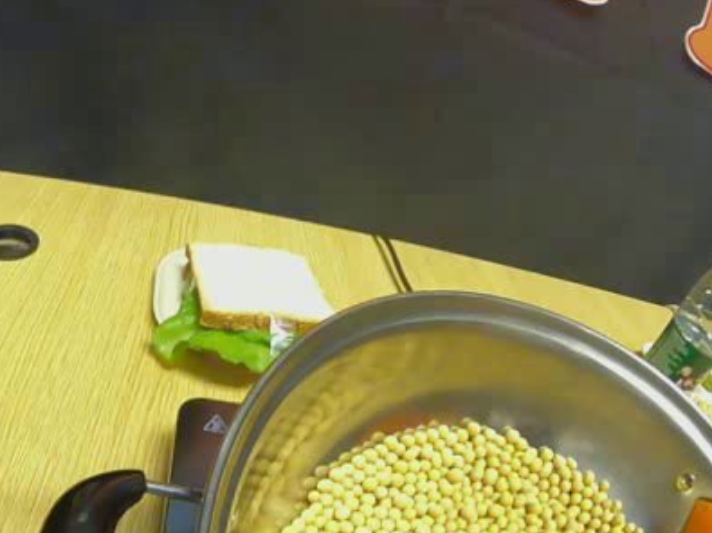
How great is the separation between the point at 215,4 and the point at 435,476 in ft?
1.65

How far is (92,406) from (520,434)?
0.24 m

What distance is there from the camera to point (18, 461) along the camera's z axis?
9.71 inches

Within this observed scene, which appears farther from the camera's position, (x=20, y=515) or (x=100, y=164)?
(x=100, y=164)

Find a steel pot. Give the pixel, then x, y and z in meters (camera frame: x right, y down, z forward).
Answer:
(462, 359), at (0.050, 0.045, 0.254)

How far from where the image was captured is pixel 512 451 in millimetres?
259

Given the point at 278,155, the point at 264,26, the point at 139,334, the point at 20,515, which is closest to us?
the point at 20,515

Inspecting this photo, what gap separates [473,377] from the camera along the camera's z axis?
260 mm

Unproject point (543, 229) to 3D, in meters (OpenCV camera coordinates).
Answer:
(0.243, -0.053, 0.705)

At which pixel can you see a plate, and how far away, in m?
(172,292), 0.417 m

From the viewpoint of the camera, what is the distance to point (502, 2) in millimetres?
546

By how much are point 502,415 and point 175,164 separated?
1.557 feet

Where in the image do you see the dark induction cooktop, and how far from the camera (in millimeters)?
(204, 431), 269 millimeters

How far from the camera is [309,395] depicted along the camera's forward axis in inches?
7.93

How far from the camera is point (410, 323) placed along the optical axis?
9.23 inches

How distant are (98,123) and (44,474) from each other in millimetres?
455

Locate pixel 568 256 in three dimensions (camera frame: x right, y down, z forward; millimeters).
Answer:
(288, -18, 729)

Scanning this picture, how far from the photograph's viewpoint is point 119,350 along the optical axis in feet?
1.17

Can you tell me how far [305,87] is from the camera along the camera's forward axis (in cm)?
57.2
